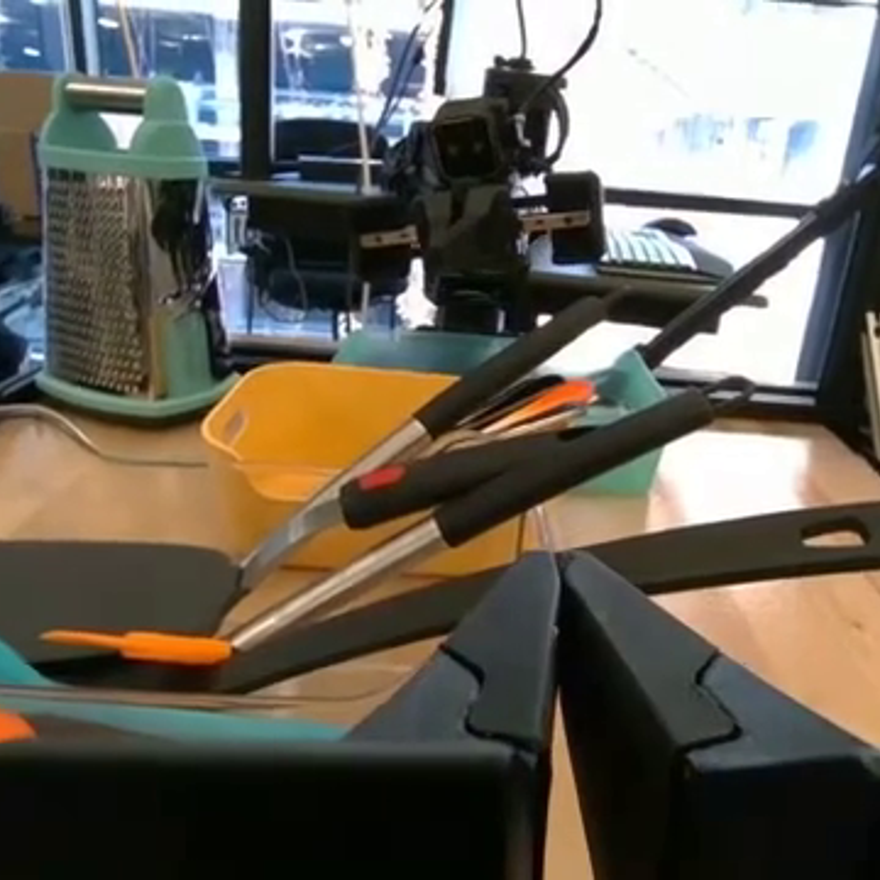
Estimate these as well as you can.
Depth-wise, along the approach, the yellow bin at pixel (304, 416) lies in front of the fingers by 41.0 centimetres.
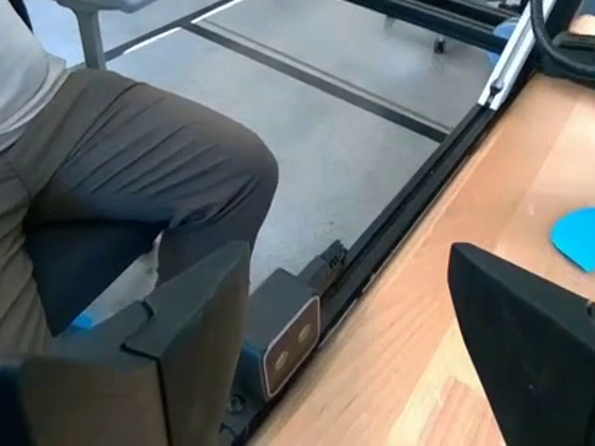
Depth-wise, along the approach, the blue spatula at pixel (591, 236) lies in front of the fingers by 20.0 centimetres.
